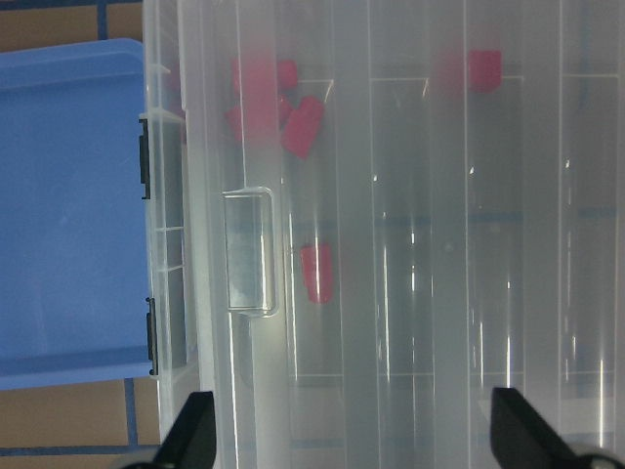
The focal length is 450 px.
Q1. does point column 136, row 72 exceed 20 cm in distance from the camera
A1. yes

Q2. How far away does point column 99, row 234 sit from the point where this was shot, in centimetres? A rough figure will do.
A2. 47

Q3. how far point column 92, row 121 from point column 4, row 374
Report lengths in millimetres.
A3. 278

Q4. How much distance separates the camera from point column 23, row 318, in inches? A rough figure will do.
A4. 19

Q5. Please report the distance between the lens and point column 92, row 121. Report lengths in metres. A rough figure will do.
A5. 0.46

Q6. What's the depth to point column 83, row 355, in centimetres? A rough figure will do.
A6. 48

